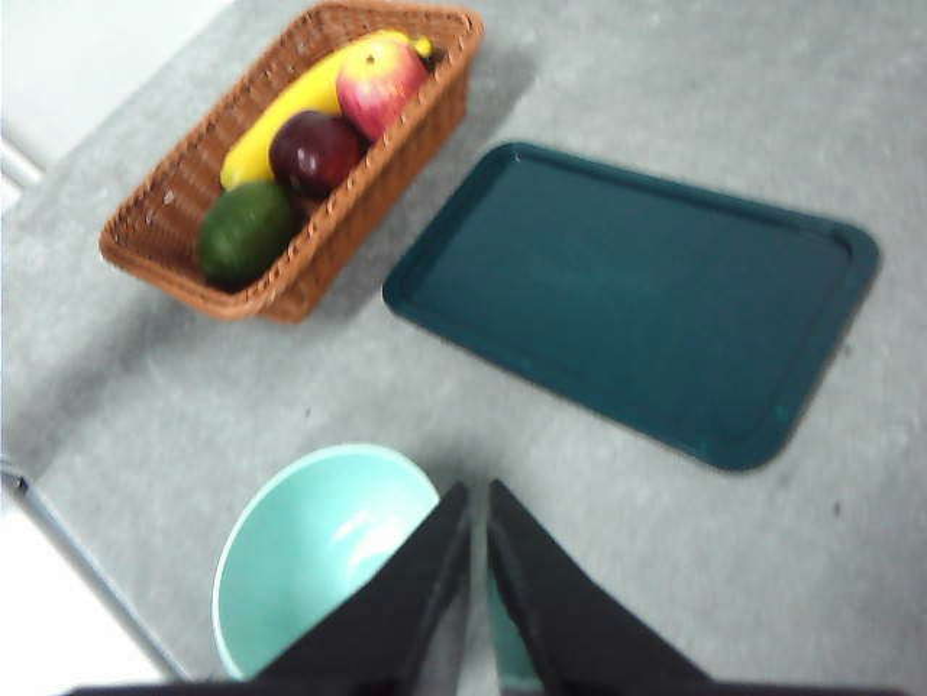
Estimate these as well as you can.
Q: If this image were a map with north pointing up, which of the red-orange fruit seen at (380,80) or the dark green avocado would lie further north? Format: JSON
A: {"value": "the red-orange fruit"}
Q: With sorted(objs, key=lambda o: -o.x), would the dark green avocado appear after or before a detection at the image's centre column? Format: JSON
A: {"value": "after"}
